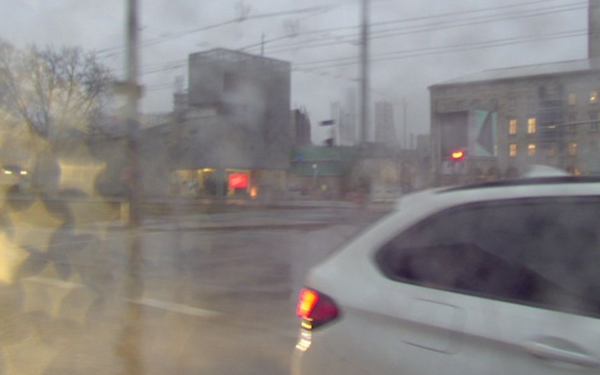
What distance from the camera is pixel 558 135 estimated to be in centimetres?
4140

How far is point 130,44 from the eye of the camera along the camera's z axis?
19266mm

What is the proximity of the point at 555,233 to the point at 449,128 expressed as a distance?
202ft

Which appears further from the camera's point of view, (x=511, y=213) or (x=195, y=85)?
(x=195, y=85)

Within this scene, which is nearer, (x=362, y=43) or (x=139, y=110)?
(x=139, y=110)

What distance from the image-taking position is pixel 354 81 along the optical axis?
29537 mm

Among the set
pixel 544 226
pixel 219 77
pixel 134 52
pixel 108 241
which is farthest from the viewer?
pixel 219 77

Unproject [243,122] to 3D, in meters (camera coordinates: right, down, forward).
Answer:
(-5.31, -6.08, 62.69)

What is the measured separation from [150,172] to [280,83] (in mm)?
15950

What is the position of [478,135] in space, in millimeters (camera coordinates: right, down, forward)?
(16930, -4764, 61434)

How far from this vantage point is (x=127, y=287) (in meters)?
19.2

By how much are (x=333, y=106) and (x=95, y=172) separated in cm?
5336

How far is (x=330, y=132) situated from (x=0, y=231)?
13193 mm

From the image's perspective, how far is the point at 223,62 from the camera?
199ft

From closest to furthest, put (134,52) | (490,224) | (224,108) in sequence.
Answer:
(490,224)
(134,52)
(224,108)

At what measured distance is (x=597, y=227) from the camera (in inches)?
89.7

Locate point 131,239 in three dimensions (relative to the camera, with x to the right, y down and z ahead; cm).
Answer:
(-485, 145, 1927)

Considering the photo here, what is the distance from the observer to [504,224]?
2.48m

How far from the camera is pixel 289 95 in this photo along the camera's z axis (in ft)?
220

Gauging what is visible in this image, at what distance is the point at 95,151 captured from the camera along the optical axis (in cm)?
7499

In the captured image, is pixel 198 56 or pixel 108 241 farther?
pixel 198 56

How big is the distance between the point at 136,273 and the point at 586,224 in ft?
59.0

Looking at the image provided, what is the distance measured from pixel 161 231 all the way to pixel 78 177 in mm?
63560
